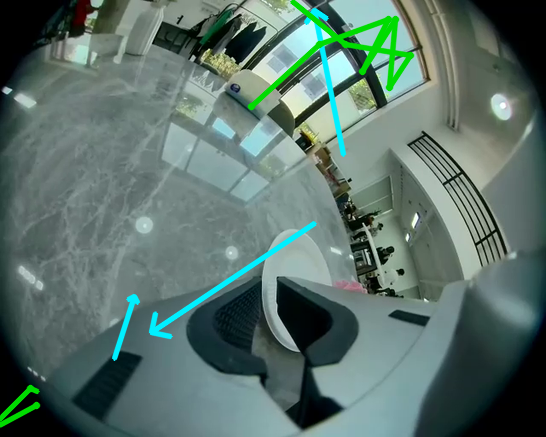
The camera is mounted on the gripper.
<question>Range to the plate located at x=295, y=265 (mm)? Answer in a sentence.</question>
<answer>The distance between the lens and the plate located at x=295, y=265 is 162 mm.</answer>
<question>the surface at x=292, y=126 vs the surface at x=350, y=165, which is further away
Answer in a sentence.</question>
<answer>Of the pair the surface at x=292, y=126 and the surface at x=350, y=165, the one farther out is the surface at x=350, y=165.</answer>
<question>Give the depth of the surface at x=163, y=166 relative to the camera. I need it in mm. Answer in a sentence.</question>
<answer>From the viewpoint of this photo, the surface at x=163, y=166 is 92 mm away.</answer>
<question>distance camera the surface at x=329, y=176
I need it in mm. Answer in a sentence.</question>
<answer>The depth of the surface at x=329, y=176 is 2977 mm.</answer>
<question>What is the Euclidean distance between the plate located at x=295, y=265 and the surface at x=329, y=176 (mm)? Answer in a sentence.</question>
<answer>distance from the plate located at x=295, y=265 to the surface at x=329, y=176 is roughly 3326 mm</answer>
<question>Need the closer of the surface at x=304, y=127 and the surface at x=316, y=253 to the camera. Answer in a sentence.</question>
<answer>Of the surface at x=304, y=127 and the surface at x=316, y=253, the lower depth value goes to the surface at x=316, y=253.</answer>
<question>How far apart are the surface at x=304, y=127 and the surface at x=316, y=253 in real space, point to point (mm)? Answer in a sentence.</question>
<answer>Measured point to point, the surface at x=304, y=127 and the surface at x=316, y=253 are 3463 mm apart.</answer>
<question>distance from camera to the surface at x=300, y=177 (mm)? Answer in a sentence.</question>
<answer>From the viewpoint of this photo, the surface at x=300, y=177 is 338 mm away.</answer>
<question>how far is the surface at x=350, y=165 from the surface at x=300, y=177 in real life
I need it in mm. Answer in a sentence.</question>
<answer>The segment joining the surface at x=300, y=177 and the surface at x=350, y=165 has a length of 3894 mm.</answer>
